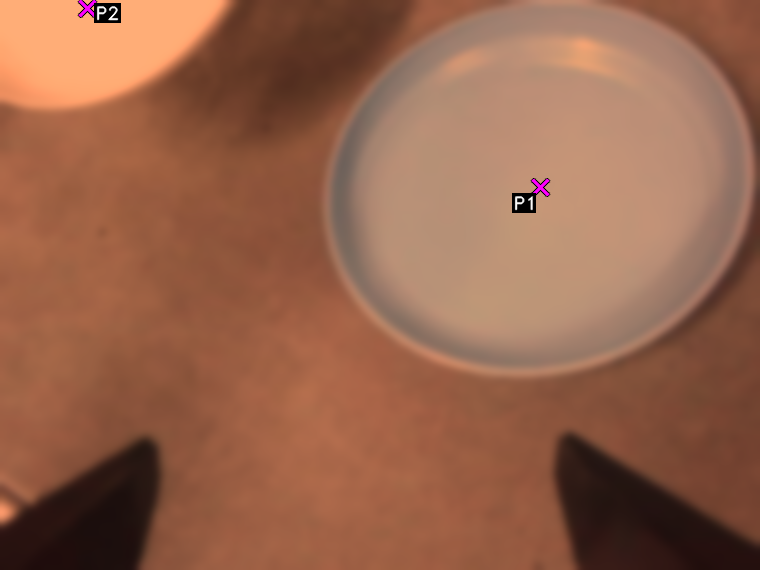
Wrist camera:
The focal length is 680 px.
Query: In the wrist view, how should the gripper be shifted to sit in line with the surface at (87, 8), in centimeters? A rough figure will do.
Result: 15 centimetres left, 8 centimetres up.
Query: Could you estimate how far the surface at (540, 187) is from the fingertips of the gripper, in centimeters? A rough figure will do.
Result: 26 centimetres.
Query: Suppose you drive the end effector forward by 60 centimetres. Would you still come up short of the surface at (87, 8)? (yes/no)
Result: No.
